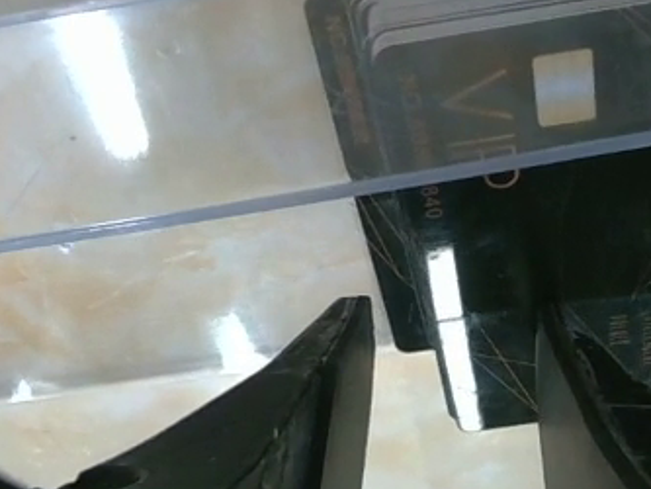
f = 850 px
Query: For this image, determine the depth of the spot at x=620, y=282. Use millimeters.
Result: About 134 mm.
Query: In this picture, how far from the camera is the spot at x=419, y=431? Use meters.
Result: About 0.217 m.
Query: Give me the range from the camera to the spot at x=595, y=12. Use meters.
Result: About 0.114 m.
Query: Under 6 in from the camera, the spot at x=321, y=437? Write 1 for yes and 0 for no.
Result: 1
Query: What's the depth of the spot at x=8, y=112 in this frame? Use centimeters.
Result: About 16.1 cm.
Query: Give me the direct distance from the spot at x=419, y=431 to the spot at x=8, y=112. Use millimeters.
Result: About 121 mm.
